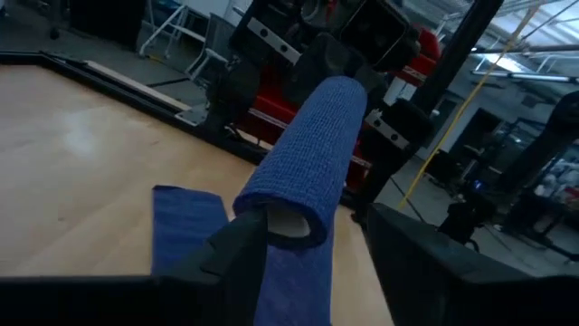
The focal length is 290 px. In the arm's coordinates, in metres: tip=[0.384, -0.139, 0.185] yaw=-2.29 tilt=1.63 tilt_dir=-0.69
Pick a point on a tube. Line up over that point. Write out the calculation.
Tube: pixel (312, 155)
Where the gripper would land: (318, 216)
Error right in the picture ≈ -0.009 m
Error up in the picture ≈ 0.024 m
Picture right, in the arm's axes = (cos(yaw), sin(yaw)) = (cos(-2.29), sin(-2.29)) = (-0.659, -0.752)
Picture up, in the arm's axes = (-sin(yaw), cos(yaw)) = (0.752, -0.659)
Move = error right × picture right + error up × picture up = -0.009 × (-0.659, -0.752) + 0.024 × (0.752, -0.659) = (0.024, -0.009) m
New position = tip + move = (0.384, -0.139) + (0.024, -0.009) = (0.408, -0.148) m
Length of the move = √(0.024² + (-0.009)²) = 0.026 m
Lined up already (within 0.02 m)? 0.026 ≥ 0.02, so no
